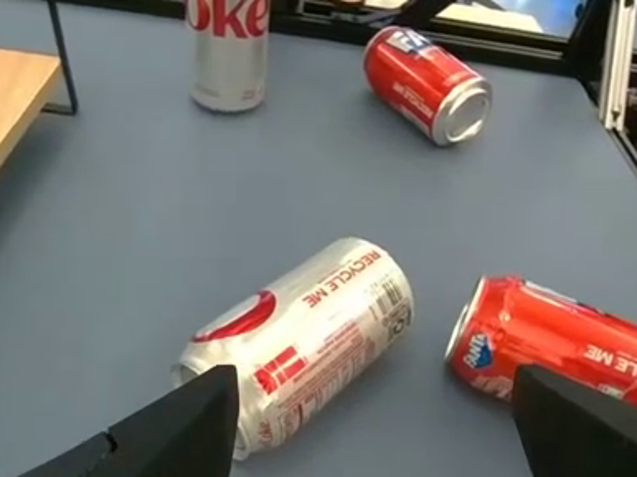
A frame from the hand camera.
Question: Compared with the silver-and-red can at 309,330, does the silver Diet Coke can at 228,17 have more room between it and the photo's top edge?
Answer: No

Question: Suppose a depth sensor read the silver Diet Coke can at 228,17 as exactly as far away as the silver-and-red can at 309,330, and the reading for the silver-and-red can at 309,330 was accurate. Was the reading for the silver Diet Coke can at 228,17 too low or too high?
Answer: Too low

Question: Suppose a cable pulls the silver Diet Coke can at 228,17 and the silver-and-red can at 309,330 toward the lens at the same speed. Does the silver-and-red can at 309,330 arrive first?
Answer: Yes

